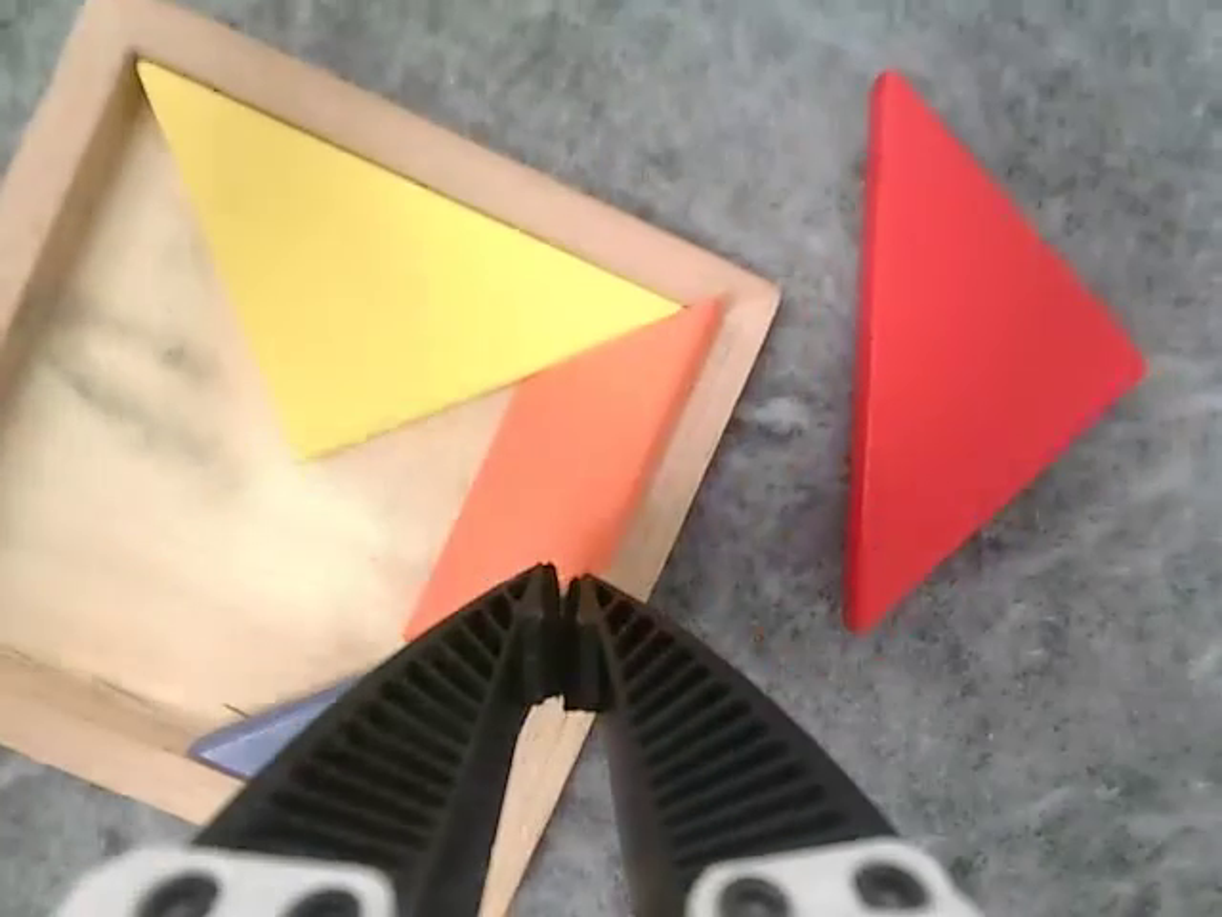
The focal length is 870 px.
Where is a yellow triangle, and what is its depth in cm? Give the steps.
Location: (388, 304)
Edge pixels: (290, 439), (409, 181)
Apparent size = √((409 - 290)² + (439 - 181)²) = 284 px
True size ≈ 4.7 cm
Distance = focal length · true size / apparent size = 870 · 4.7 / 284 = 14.4 cm
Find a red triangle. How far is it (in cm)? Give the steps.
Location: (990, 358)
Edge pixels: (857, 350), (1143, 365)
Apparent size = √((1143 - 857)² + (365 - 350)²) = 286 px
True size ≈ 4.9 cm
Distance = focal length · true size / apparent size = 870 · 4.9 / 286 = 14.9 cm
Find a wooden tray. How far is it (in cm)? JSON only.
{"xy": [193, 574], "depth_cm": 15.1}
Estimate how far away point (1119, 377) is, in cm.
15.0
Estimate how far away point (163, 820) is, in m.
0.153
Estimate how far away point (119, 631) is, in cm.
15.1
